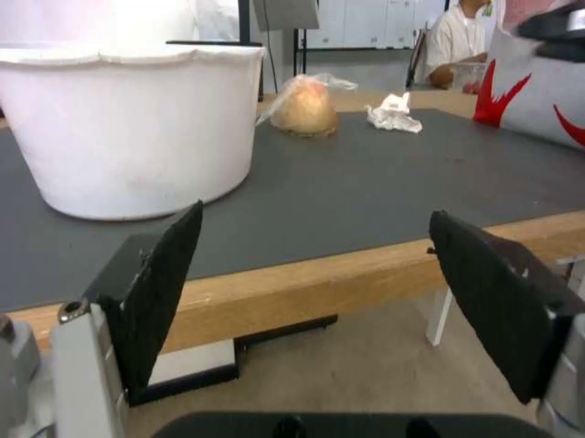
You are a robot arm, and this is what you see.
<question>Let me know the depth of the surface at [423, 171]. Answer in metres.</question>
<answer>Approximately 0.327 m.</answer>
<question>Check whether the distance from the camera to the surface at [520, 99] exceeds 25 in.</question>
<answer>No.</answer>
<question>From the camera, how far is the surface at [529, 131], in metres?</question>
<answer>It's 0.461 m away.</answer>
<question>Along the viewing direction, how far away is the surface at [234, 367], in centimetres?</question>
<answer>Somewhere near 113.4 cm.</answer>
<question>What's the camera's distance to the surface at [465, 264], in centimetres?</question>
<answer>That's 10.1 cm.</answer>
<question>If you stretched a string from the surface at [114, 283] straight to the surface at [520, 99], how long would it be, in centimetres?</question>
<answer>I'd say 57.8 cm.</answer>
